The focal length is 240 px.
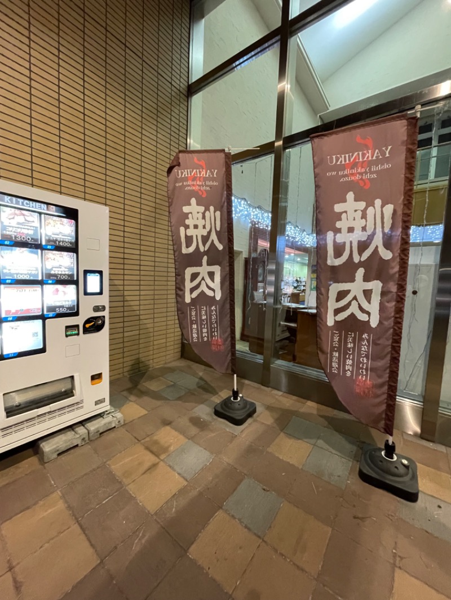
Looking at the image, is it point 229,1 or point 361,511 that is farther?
point 229,1

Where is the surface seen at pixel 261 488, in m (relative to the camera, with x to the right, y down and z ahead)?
(0.26, 1.33, 1.70)

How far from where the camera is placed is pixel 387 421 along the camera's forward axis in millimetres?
1690

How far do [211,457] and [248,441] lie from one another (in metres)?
0.38

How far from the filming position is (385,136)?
5.11 ft

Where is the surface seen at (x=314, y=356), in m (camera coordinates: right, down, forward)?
(1.23, 0.77, 3.34)

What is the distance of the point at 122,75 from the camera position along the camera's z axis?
116 inches

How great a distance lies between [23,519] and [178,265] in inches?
81.2

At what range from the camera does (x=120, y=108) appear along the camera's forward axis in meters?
2.96

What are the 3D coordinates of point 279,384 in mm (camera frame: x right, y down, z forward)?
(699, 1102, 3141)

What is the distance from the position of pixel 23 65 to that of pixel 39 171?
0.90 meters

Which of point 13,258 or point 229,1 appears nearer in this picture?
point 13,258

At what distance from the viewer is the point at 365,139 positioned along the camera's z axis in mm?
1613

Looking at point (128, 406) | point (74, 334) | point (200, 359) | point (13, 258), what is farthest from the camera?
point (200, 359)

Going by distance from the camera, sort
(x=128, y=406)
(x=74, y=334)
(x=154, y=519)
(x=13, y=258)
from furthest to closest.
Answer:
(x=128, y=406) → (x=74, y=334) → (x=13, y=258) → (x=154, y=519)

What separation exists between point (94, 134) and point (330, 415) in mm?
4136

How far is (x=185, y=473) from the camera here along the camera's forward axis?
5.91 feet

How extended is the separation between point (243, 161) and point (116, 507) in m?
4.04

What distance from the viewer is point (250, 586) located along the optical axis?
1164mm

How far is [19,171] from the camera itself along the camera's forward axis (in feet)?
7.53

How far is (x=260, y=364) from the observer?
3.31 meters

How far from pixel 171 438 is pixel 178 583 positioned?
105 centimetres

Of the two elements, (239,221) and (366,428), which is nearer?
(366,428)
